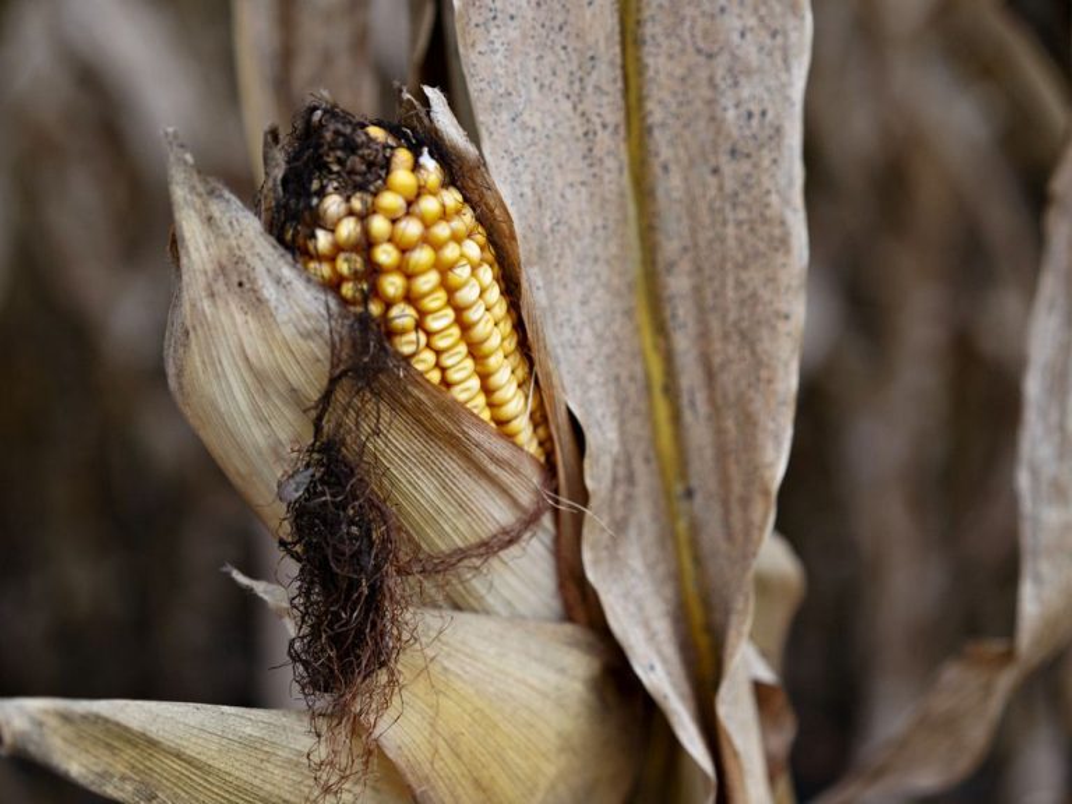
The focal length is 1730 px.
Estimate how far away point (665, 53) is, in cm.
44.8
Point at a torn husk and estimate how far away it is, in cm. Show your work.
Position in the image: (284, 383)
Edge pixels: (170, 186), (560, 609)
Apparent size = sqrt((560 - 170)^2 + (609 - 186)^2) = 575 px
Actual size: about 13.0 cm
Distance = focal length * actual size / apparent size = 1730 * 13.0 / 575 = 39.1 cm
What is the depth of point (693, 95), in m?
0.450
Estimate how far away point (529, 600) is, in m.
0.439
